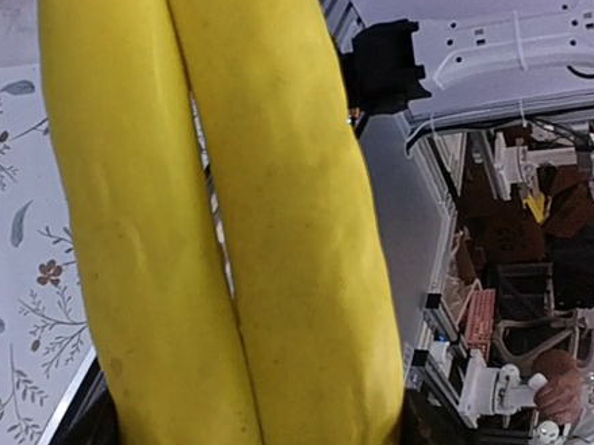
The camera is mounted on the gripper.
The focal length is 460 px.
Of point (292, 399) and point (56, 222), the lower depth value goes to point (292, 399).
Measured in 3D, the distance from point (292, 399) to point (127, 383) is 3.2 cm.
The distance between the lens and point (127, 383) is 8.3 cm.
